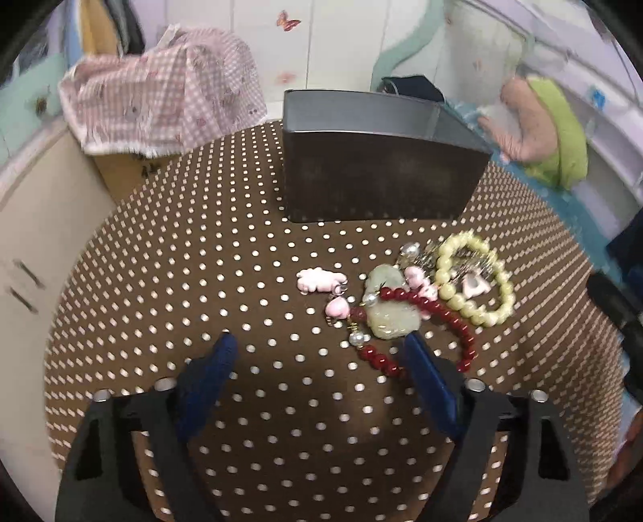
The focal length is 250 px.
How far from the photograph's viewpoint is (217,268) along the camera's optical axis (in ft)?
0.483

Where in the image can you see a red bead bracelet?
[446, 315]

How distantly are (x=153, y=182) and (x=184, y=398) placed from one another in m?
0.229

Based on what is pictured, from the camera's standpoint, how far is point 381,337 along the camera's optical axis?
125mm

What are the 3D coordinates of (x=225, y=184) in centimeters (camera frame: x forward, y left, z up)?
(19.4, 8.4, 7.3)

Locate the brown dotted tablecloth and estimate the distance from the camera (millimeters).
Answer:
(200, 261), 149 millimeters

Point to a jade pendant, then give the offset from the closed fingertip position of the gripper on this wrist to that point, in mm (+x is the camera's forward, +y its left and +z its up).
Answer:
(388,323), offset (-6, -34, 7)

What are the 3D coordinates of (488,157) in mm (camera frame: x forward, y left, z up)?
(132, -115, 78)

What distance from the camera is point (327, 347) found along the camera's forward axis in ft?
0.406

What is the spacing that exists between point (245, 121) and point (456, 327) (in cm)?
110.4

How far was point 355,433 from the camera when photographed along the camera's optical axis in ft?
0.325

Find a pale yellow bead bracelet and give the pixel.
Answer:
(502, 281)

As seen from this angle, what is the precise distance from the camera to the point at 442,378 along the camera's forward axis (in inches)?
2.92

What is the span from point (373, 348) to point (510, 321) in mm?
105

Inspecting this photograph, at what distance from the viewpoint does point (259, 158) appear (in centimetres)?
22.0

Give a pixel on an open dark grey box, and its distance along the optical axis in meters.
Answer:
(377, 176), 0.145 meters

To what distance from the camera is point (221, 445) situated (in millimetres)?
90

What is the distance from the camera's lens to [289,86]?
110.4 centimetres

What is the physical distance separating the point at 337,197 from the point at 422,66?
160.7 cm

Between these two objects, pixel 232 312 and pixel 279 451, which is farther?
pixel 232 312

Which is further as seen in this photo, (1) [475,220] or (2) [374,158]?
(1) [475,220]
